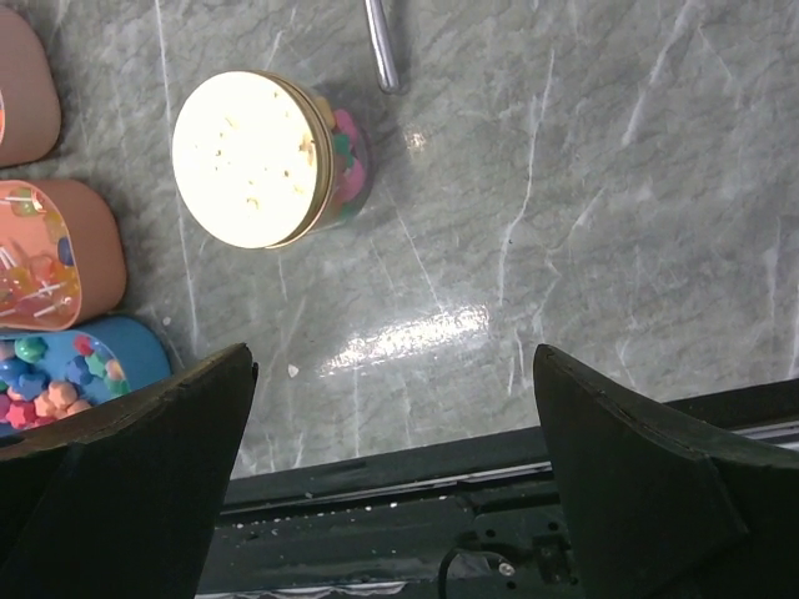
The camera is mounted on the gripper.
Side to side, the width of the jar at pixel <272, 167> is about 100 mm.
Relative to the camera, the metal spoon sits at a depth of 241 mm.
